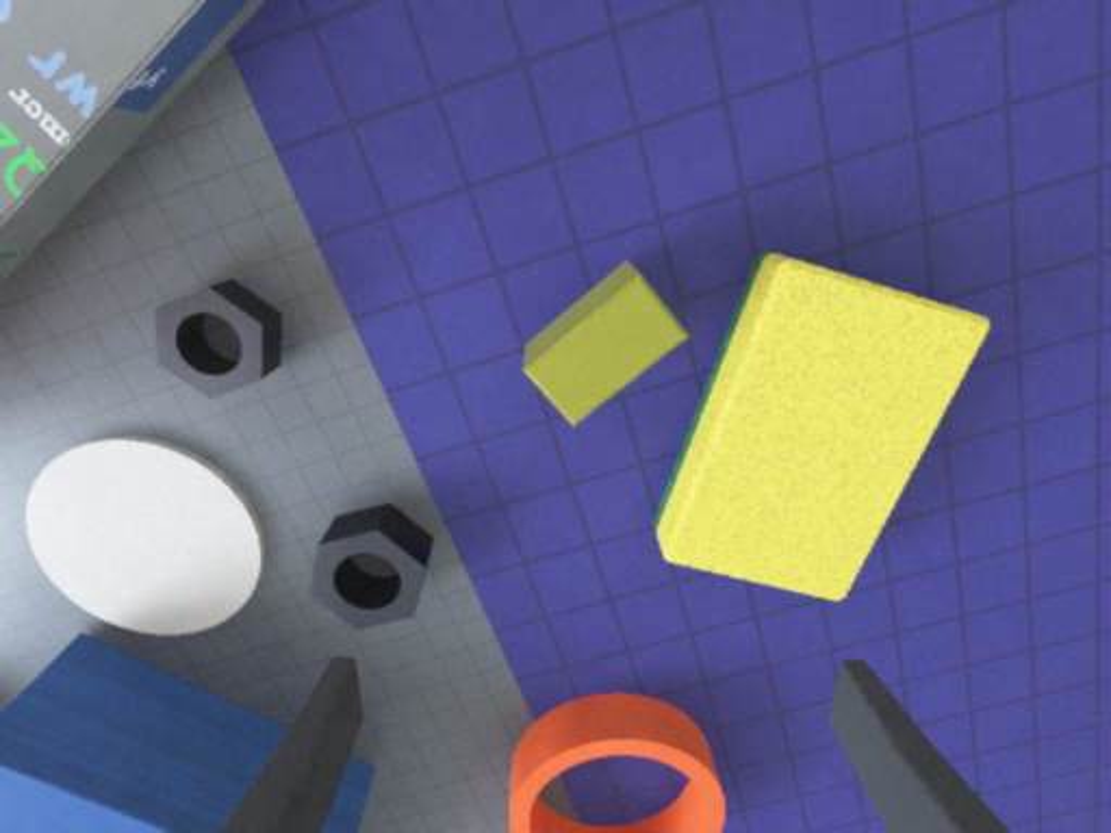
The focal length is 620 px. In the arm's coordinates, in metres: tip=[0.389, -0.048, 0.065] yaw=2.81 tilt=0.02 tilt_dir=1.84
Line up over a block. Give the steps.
Block: pixel (602, 343)
Where the gripper would land: (569, 432)
Error right in the picture: about 0.007 m
Error up in the picture: about 0.041 m
Picture right, in the arm's axes = (cos(yaw), sin(yaw)) = (cos(2.81), sin(2.81)) = (-0.946, 0.326)
Picture up, in the arm's axes = (-sin(yaw), cos(yaw)) = (-0.326, -0.946)
Move = error right * picture right + error up * picture up = 0.007 * (-0.946, 0.326) + 0.041 * (-0.326, -0.946) = (-0.020, -0.037) m
New position = tip + move = (0.389, -0.048) + (-0.020, -0.037) = (0.369, -0.085) m
Distance to move = sqrt((-0.020)^2 + (-0.037)^2) = 0.042 m
Lined up before the move (within 0.02 m)? 0.042 >= 0.02, so no
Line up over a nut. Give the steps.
Nut: pixel (361, 586)
Where the gripper would land: (569, 432)
Error right in the picture: about -0.079 m
Error up in the picture: about -0.061 m
Picture right, in the arm's axes = (cos(yaw), sin(yaw)) = (cos(2.81), sin(2.81)) = (-0.946, 0.326)
Picture up, in the arm's axes = (-sin(yaw), cos(yaw)) = (-0.326, -0.946)
Move = error right * picture right + error up * picture up = -0.079 * (-0.946, 0.326) + (-0.061) * (-0.326, -0.946) = (0.095, 0.032) m
New position = tip + move = (0.389, -0.048) + (0.095, 0.032) = (0.484, -0.016) m
Distance to move = sqrt(0.095^2 + 0.032^2) = 0.100 m
Lined up before the move (within 0.02 m)? 0.100 >= 0.02, so no
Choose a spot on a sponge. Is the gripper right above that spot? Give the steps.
Sponge: pixel (810, 426)
Where the gripper would land: (569, 432)
Error right in the picture: about 0.077 m
Error up in the picture: about 0.012 m
Picture right, in the arm's axes = (cos(yaw), sin(yaw)) = (cos(2.81), sin(2.81)) = (-0.946, 0.326)
Picture up, in the arm's axes = (-sin(yaw), cos(yaw)) = (-0.326, -0.946)
Move = error right * picture right + error up * picture up = 0.077 * (-0.946, 0.326) + 0.012 * (-0.326, -0.946) = (-0.077, 0.014) m
New position = tip + move = (0.389, -0.048) + (-0.077, 0.014) = (0.312, -0.034) m
Distance to move = sqrt((-0.077)^2 + 0.014^2) = 0.078 m
Lined up (within 0.02 m)? 0.078 >= 0.02, so no
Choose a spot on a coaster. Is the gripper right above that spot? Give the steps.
Coaster: pixel (146, 534)
Where the gripper would land: (569, 432)
Error right in the picture: about -0.159 m
Error up in the picture: about -0.041 m
Picture right, in the arm's axes = (cos(yaw), sin(yaw)) = (cos(2.81), sin(2.81)) = (-0.946, 0.326)
Picture up, in the arm's axes = (-sin(yaw), cos(yaw)) = (-0.326, -0.946)
Move = error right * picture right + error up * picture up = -0.159 * (-0.946, 0.326) + (-0.041) * (-0.326, -0.946) = (0.164, -0.013) m
New position = tip + move = (0.389, -0.048) + (0.164, -0.013) = (0.553, -0.061) m
Distance to move = sqrt(0.164^2 + (-0.013)^2) = 0.165 m
Lined up (within 0.02 m)? 0.165 >= 0.02, so no
